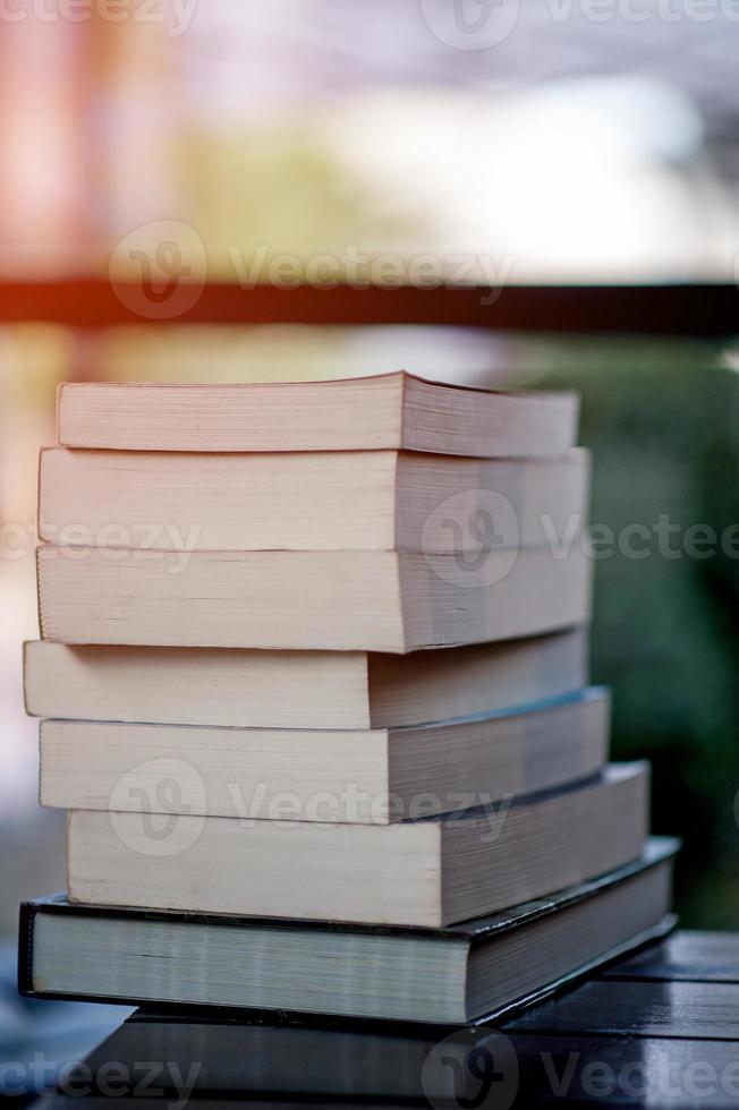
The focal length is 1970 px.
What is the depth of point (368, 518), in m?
0.628
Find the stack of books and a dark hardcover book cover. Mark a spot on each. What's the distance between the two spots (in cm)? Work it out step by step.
Stack of books: at (329, 703), depth ≈ 64.0 cm
Dark hardcover book cover: at (453, 932), depth ≈ 61.8 cm
Gap in the image plane ≈ 8.1 cm
Depth gap = 64.0 - 61.8 = 2.2 cm
Distance = √(gap in the image plane² + depth gap²) = √(8.1² + 2.2²) = 8.4 cm
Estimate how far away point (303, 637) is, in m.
0.633
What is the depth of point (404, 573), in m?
0.624
